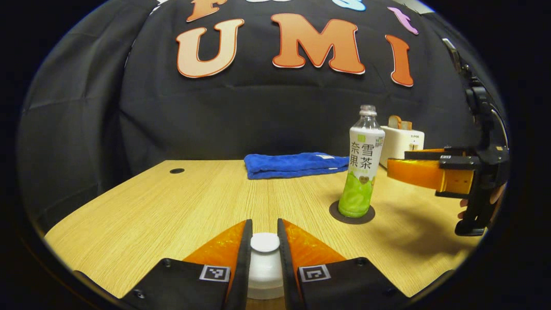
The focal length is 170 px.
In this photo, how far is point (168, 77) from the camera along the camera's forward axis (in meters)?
0.519

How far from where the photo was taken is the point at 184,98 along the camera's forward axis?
55.1cm

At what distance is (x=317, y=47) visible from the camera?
19.02 inches

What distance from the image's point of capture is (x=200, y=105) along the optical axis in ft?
1.849

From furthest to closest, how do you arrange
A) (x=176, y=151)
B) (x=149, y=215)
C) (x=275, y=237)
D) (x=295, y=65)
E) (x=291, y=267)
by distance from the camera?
(x=176, y=151), (x=295, y=65), (x=149, y=215), (x=275, y=237), (x=291, y=267)

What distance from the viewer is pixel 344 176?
1.591 ft

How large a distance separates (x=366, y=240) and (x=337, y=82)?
0.569m

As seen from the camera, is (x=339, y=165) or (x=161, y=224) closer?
(x=161, y=224)

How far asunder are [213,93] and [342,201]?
57.7cm

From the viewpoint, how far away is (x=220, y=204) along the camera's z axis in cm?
34.4

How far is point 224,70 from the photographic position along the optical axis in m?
0.523

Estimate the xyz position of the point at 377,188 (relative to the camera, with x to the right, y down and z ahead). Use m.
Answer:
(0.279, 0.103, 0.381)

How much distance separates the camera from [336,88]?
53.9 centimetres

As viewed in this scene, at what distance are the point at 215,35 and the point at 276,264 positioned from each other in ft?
2.609

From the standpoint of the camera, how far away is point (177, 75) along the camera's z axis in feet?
1.704

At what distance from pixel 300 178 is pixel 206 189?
0.276 meters

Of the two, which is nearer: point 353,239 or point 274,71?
point 353,239

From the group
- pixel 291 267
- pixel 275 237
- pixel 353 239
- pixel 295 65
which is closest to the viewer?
pixel 291 267

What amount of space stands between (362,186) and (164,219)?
37.4 cm

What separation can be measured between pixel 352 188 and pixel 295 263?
8.80 inches

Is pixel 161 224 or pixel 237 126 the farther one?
pixel 237 126

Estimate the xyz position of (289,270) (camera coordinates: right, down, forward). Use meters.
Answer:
(0.010, 0.074, 0.072)

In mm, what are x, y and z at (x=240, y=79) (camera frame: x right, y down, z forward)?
(-125, -315, 534)
